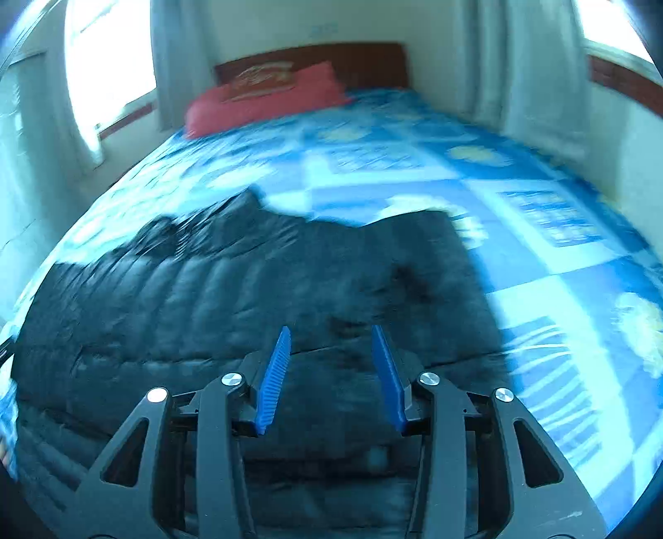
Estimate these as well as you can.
Query: What's the 3D distance the spot at pixel (267, 411) to the spot at pixel (445, 399)? Roughly is fine. Answer in a sentence.
Result: I get 0.06m.
Query: What is the distance between the camera and the spot at pixel (231, 247)? Roughly is fine. Answer in a sentence.
Result: The camera is 0.26m from the spot at pixel (231, 247).
Query: How far are the spot at pixel (318, 270) and the spot at pixel (269, 197) from each other? Roughly is fine. Answer in a sentence.
Result: It comes to 0.20m.
Query: If I'm looking through this camera, how far away is the spot at pixel (269, 197)? Roughly is fine. Tell me briefly.
Result: Close to 0.37m.
Query: distance camera the spot at pixel (451, 352)
Roughly is fine. Tell me briefly.
Result: 0.15m from the camera.
Query: Depth to the spot at pixel (318, 270), please. Roughly is fine. Tell me briefly.
Result: Approximately 0.23m.
Query: How far away does the spot at pixel (267, 411) sit from the point where this was shot? Roughly is fine. Tell me briefly.
Result: Somewhere near 0.07m.
